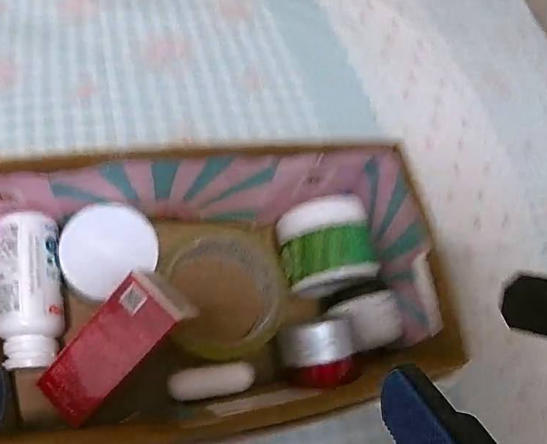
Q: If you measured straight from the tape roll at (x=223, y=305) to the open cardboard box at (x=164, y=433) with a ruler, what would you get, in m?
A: Just about 0.112 m.
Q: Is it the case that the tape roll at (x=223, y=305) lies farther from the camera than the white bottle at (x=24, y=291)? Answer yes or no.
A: Yes
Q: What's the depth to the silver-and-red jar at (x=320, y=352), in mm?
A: Maybe 266 mm.
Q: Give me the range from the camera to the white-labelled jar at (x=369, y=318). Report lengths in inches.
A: Maybe 11.8 in.
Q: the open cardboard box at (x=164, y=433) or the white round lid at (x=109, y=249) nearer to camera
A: The open cardboard box is closest.
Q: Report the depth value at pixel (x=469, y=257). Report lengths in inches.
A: 15.5 in or so.
